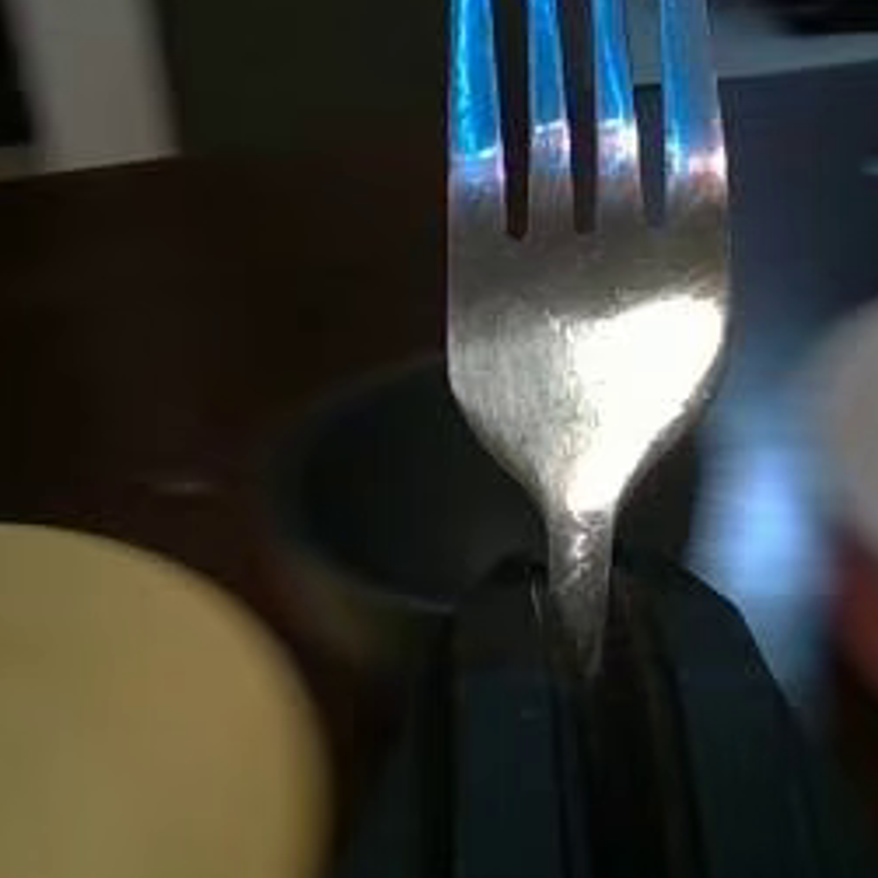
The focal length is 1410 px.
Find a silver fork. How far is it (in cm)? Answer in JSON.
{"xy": [585, 337], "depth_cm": 11.6}
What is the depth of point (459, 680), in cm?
8.3
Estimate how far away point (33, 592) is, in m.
0.33
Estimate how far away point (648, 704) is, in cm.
8.2
